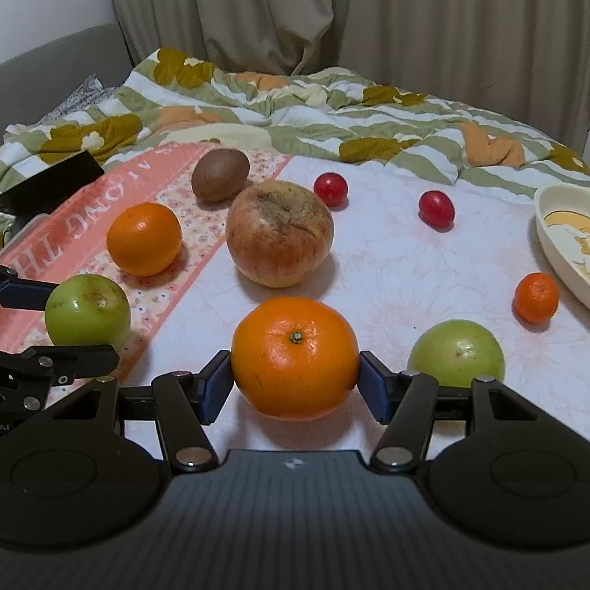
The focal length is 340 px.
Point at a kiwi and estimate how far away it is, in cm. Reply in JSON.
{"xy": [220, 173], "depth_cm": 29.7}
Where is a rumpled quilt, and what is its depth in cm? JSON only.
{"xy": [288, 108], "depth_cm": 89.3}
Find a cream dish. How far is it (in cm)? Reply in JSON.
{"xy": [571, 189], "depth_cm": 28.0}
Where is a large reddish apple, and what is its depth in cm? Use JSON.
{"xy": [280, 235], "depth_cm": 19.6}
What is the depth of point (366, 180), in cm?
33.4
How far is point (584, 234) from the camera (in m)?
0.265
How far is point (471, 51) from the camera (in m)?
0.991
